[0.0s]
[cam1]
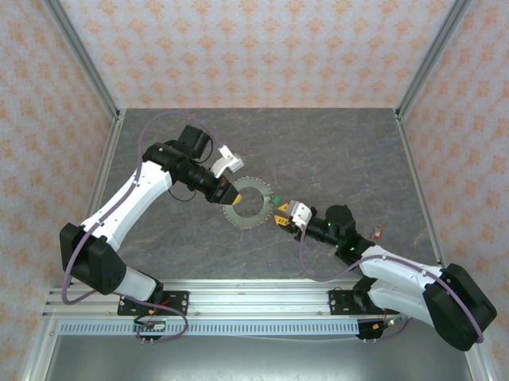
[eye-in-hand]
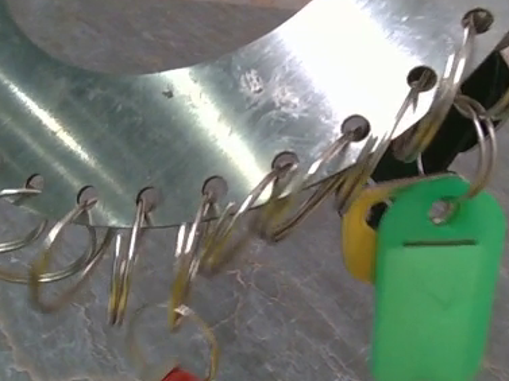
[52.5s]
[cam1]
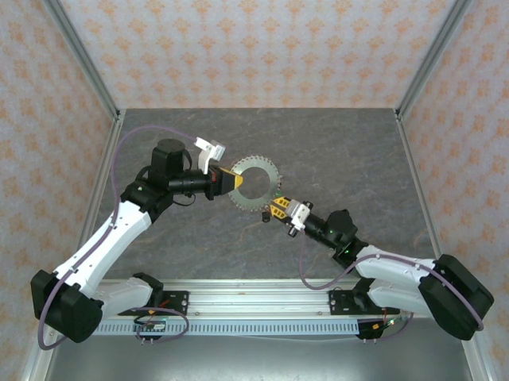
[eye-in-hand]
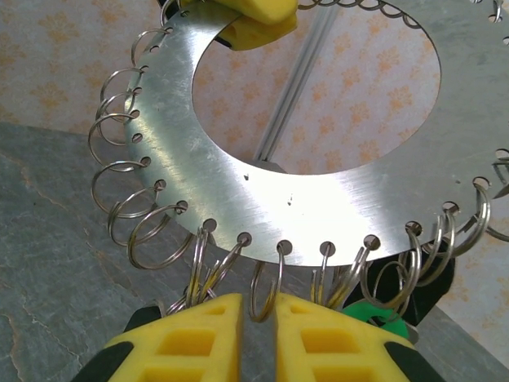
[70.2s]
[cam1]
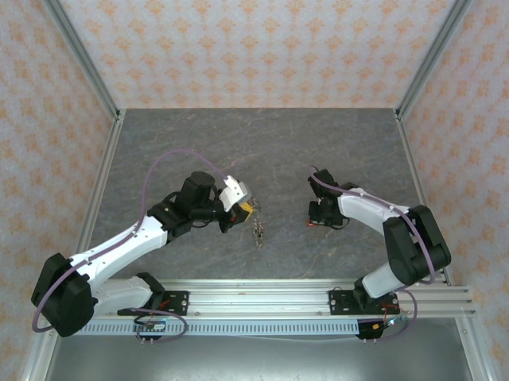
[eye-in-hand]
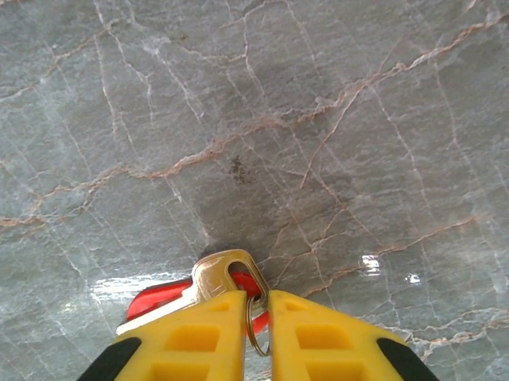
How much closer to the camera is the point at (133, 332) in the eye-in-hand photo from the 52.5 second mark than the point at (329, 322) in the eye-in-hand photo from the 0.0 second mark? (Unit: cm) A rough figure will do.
24 centimetres
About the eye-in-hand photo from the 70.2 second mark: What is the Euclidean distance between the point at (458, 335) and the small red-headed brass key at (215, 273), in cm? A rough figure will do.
8 centimetres
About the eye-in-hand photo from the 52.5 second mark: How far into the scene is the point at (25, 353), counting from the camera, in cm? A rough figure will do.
24 centimetres
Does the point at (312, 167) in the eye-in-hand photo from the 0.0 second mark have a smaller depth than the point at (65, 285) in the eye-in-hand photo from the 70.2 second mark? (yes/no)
yes
